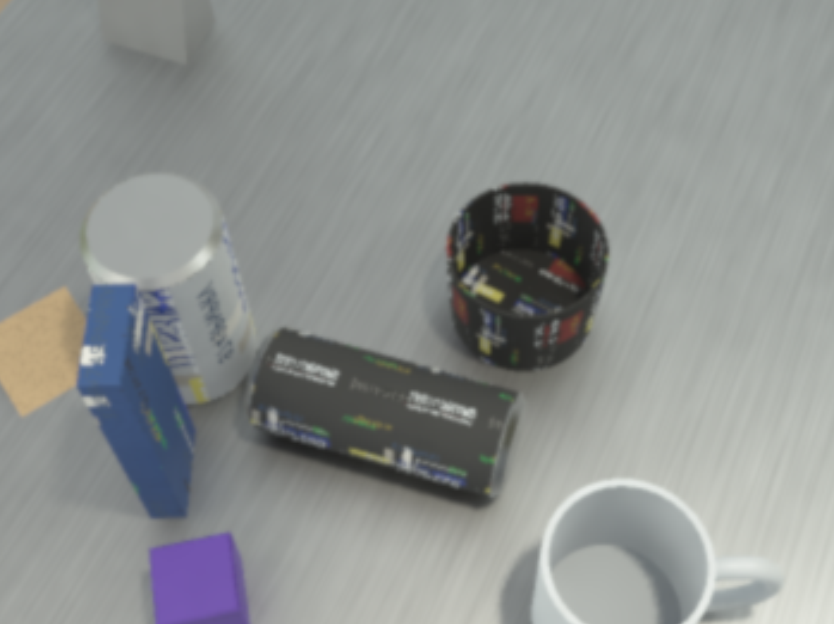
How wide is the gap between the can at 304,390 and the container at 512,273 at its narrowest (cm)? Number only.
2.5
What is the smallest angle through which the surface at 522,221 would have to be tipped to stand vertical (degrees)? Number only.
2
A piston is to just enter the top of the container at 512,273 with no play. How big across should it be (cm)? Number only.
8.0
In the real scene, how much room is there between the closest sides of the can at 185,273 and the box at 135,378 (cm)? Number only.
1.3
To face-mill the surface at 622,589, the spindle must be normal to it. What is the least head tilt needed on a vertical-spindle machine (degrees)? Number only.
0
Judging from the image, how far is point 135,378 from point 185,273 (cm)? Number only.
5.9
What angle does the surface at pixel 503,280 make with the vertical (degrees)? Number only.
90
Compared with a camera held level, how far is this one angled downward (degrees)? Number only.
59
